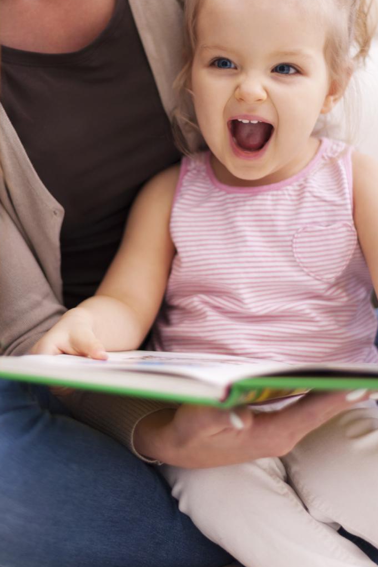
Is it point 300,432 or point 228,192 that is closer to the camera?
point 300,432

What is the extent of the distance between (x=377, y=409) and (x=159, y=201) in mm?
302

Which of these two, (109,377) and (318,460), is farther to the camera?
(318,460)

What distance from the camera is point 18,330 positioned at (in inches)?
37.7

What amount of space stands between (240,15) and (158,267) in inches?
10.3

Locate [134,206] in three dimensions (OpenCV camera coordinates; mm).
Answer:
(-58, -81, 1029)

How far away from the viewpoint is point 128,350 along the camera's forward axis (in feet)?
3.06

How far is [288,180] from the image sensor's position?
3.22 feet

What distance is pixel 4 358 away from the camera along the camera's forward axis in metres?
0.73

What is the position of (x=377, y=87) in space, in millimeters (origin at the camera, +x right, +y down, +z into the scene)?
(325, -339, 1674)

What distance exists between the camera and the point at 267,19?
90 cm

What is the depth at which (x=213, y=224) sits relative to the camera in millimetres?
979

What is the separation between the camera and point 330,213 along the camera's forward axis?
96cm

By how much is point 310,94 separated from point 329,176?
0.33 ft

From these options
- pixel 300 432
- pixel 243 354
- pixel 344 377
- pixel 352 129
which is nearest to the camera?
pixel 344 377

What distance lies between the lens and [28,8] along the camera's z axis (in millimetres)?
995

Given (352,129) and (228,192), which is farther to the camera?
(352,129)

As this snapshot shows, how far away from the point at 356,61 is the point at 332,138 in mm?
96

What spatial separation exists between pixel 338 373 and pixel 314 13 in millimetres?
435

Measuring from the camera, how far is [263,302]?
946 mm

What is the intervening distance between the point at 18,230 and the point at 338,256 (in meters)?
0.33

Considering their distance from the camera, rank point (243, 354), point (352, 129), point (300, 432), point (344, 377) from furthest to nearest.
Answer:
point (352, 129) → point (243, 354) → point (300, 432) → point (344, 377)

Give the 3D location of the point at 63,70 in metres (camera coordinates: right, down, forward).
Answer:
(-0.13, -0.22, 1.00)
